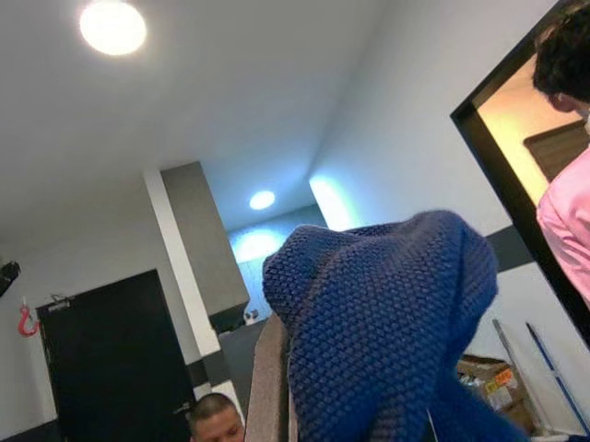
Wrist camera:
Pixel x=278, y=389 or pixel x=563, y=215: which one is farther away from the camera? Pixel x=563, y=215
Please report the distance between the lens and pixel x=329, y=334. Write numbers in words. Six centimetres
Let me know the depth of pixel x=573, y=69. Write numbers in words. Eighty-two centimetres
